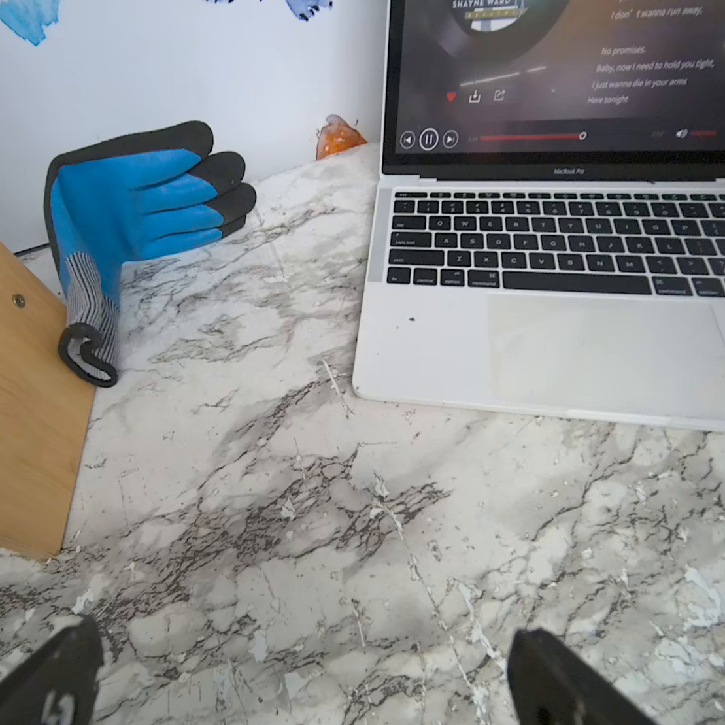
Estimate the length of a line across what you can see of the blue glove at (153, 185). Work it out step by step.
Real span ≈ 15.0 cm
Edges: (65, 294), (204, 123)
Span in the image = √((204 - 65)² + (294 - 123)²) = 220 px
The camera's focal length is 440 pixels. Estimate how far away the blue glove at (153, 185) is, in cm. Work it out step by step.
Distance from the camera = focal length × real span / span in the image = 440 × 15.0 / 220 = 30.0 cm
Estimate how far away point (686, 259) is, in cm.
30.1
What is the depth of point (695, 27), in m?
0.285
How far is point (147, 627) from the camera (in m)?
0.230
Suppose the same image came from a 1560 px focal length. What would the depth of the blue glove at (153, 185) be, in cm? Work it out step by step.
Distance from the camera = focal length × real span / span in the image = 1560 × 15.0 / 220 = 106.4 cm
